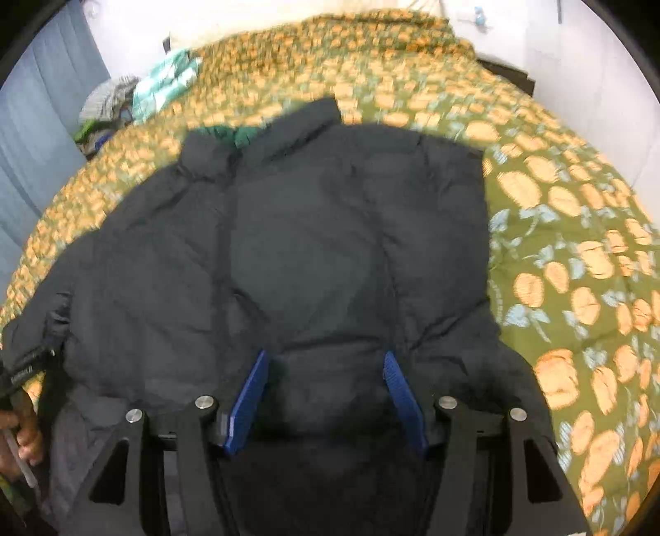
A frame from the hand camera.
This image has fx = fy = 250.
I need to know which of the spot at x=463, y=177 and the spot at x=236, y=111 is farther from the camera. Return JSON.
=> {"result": "spot at x=236, y=111"}
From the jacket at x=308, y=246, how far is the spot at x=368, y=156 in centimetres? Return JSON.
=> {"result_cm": 11.4}
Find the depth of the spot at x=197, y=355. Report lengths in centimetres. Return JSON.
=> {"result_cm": 13.4}
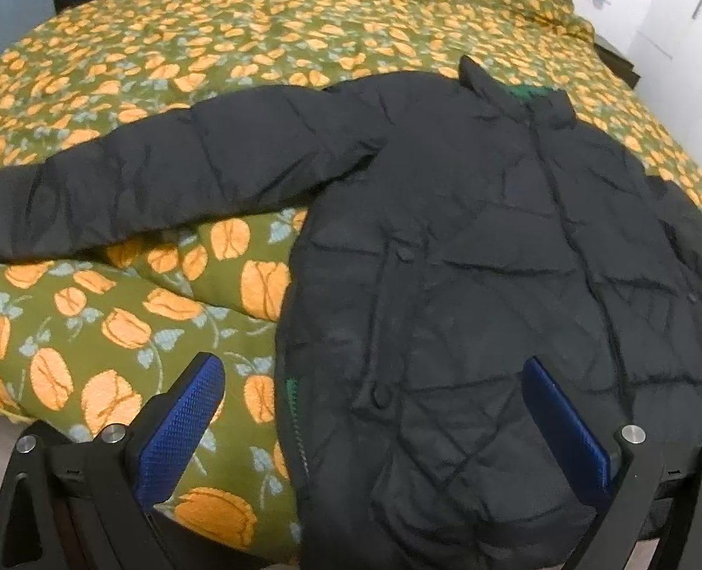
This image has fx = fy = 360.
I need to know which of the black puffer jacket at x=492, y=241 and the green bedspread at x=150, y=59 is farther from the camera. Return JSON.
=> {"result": "green bedspread"}
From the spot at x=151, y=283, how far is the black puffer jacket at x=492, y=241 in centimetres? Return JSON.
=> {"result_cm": 29.1}
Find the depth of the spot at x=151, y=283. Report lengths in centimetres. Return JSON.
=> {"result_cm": 25.6}
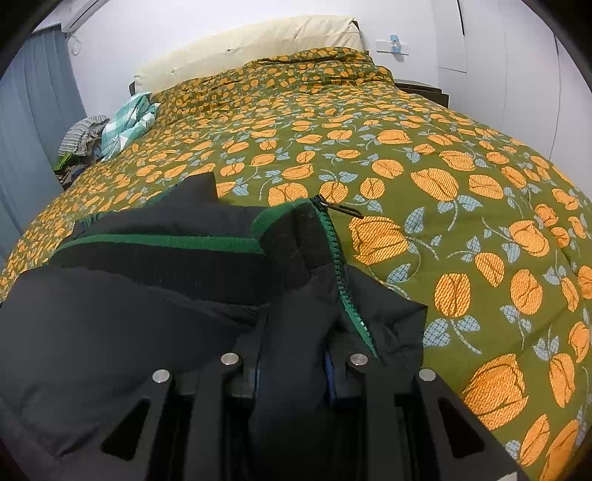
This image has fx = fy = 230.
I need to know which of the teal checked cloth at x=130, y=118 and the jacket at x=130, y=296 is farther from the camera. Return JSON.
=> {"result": "teal checked cloth"}
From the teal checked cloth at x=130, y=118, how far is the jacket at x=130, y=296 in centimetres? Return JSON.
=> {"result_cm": 151.8}
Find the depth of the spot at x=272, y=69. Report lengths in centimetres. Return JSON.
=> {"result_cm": 94.3}
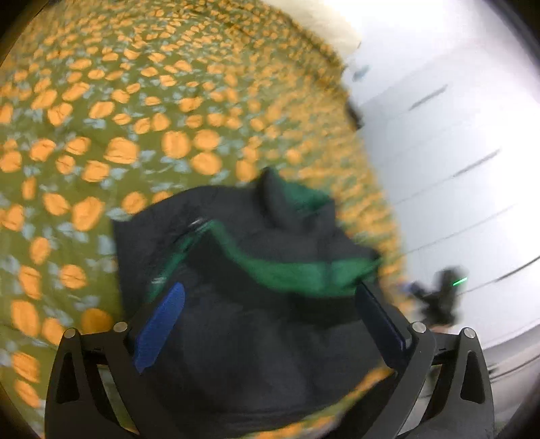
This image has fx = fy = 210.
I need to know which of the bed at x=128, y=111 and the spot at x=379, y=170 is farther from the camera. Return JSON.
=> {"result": "spot at x=379, y=170"}
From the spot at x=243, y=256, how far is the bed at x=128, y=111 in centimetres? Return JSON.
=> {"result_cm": 29.4}
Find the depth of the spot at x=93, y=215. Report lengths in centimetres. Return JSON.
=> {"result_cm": 17.5}
